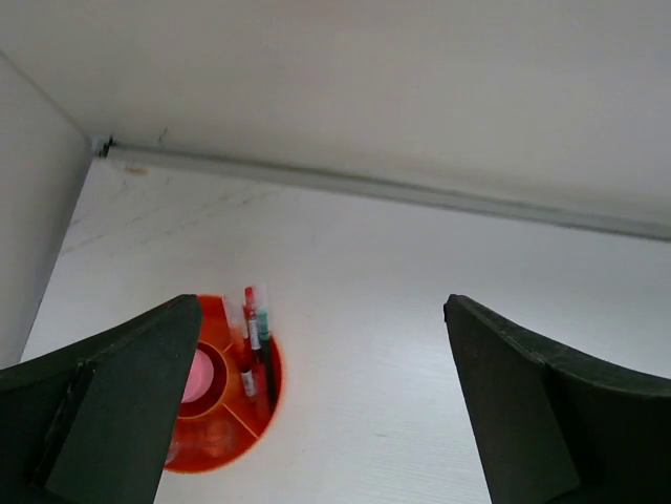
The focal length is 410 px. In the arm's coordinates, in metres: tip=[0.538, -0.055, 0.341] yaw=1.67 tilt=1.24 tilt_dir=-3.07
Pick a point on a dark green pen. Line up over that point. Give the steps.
Dark green pen: at (265, 352)
Where the gripper would land: (316, 373)
Gap right in the picture ≈ -0.045 m
Gap up in the picture ≈ 0.011 m
Picture right, in the arm's axes = (cos(yaw), sin(yaw)) = (cos(1.67), sin(1.67)) = (-0.099, 0.995)
Picture up, in the arm's axes = (-sin(yaw), cos(yaw)) = (-0.995, -0.099)
Move = gap right × picture right + gap up × picture up = -0.045 × (-0.099, 0.995) + 0.011 × (-0.995, -0.099) = (-0.006, -0.046) m
New position = tip + move = (0.538, -0.055) + (-0.006, -0.046) = (0.532, -0.101) m
Distance to move = √((-0.006)² + (-0.046)²) = 0.046 m
Lined up before the move (within 0.02 m)? 0.046 ≥ 0.02, so no
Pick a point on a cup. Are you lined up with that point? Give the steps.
Cup: at (215, 420)
Where the gripper would land: (316, 373)
Gap right in the picture ≈ -0.084 m
Gap up in the picture ≈ -0.046 m
Picture right, in the arm's axes = (cos(yaw), sin(yaw)) = (cos(1.67), sin(1.67)) = (-0.099, 0.995)
Picture up, in the arm's axes = (-sin(yaw), cos(yaw)) = (-0.995, -0.099)
Move = gap right × picture right + gap up × picture up = -0.084 × (-0.099, 0.995) + (-0.046) × (-0.995, -0.099) = (0.054, -0.079) m
New position = tip + move = (0.538, -0.055) + (0.054, -0.079) = (0.592, -0.134) m
Distance to move = √(0.054² + (-0.079)²) = 0.096 m
Lined up (within 0.02 m)? 0.096 ≥ 0.02, so no
